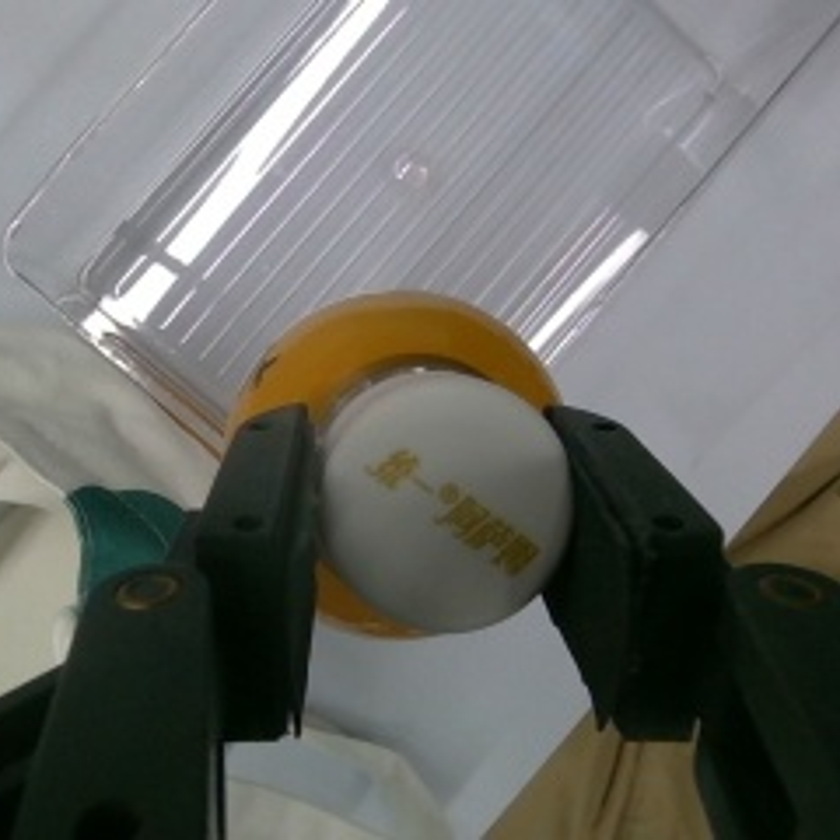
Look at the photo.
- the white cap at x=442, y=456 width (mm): 30
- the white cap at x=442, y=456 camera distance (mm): 91
